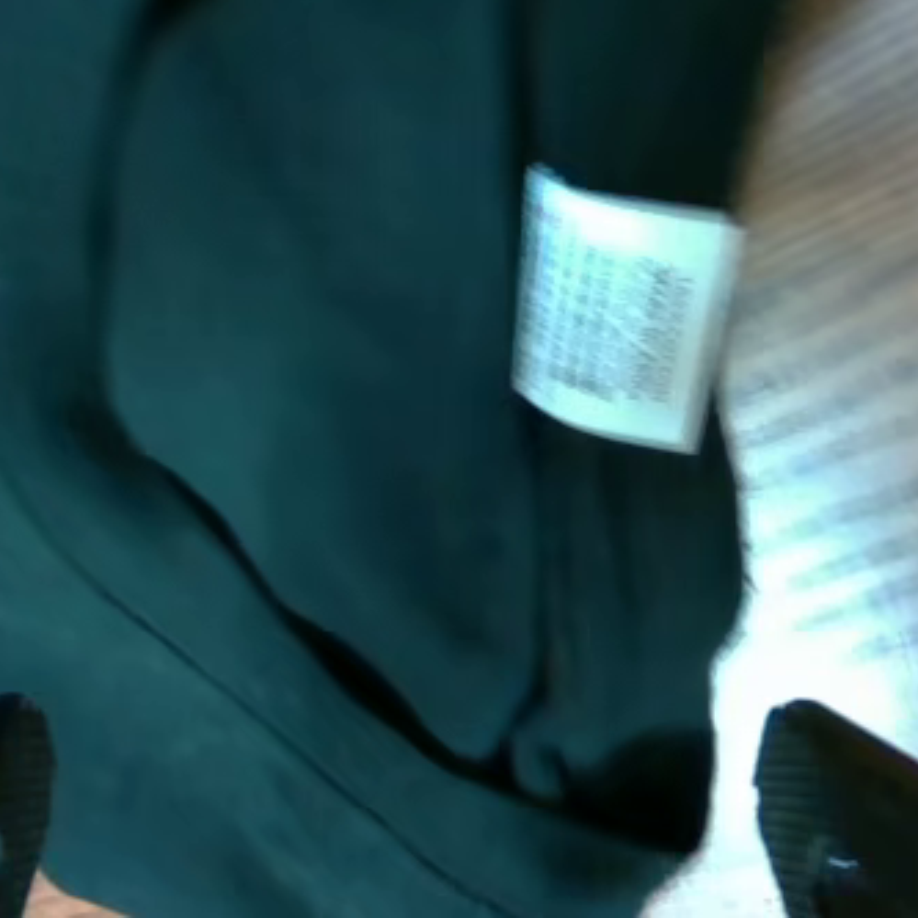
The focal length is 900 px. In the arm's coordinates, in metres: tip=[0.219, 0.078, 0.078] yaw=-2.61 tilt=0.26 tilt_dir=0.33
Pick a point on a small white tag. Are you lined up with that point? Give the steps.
Small white tag: at (627, 260)
Going straight down, the gripper lands at: (506, 470)
Error right in the image ≈ 0.018 m
Error up in the image ≈ 0.038 m
Image right, in the arm's axes = (cos(yaw), sin(yaw)) = (cos(-2.61), sin(-2.61)) = (-0.862, -0.507)
Image up, in the arm's axes = (-sin(yaw), cos(yaw)) = (0.507, -0.862)
Move = error right × image right + error up × image up = 0.018 × (-0.862, -0.507) + 0.038 × (0.507, -0.862) = (0.004, -0.042) m
New position = tip + move = (0.219, 0.078) + (0.004, -0.042) = (0.223, 0.036) m
Length of the move = √(0.004² + (-0.042)²) = 0.042 m
Lined up (within 0.02 m)? 0.042 ≥ 0.02, so no
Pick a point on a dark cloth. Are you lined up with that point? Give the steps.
Dark cloth: at (75, 175)
Going straight down, the gripper lands at: (506, 470)
Error right in the image ≈ -0.087 m
Error up in the image ≈ 0.048 m
Image right, in the arm's axes = (cos(yaw), sin(yaw)) = (cos(-2.61), sin(-2.61)) = (-0.862, -0.507)
Image up, in the arm's axes = (-sin(yaw), cos(yaw)) = (0.507, -0.862)
Move = error right × image right + error up × image up = -0.087 × (-0.862, -0.507) + 0.048 × (0.507, -0.862) = (0.099, 0.003) m
New position = tip + move = (0.219, 0.078) + (0.099, 0.003) = (0.318, 0.081) m
Length of the move = √(0.099² + 0.003²) = 0.099 m
Lined up (within 0.02 m)? 0.099 ≥ 0.02, so no
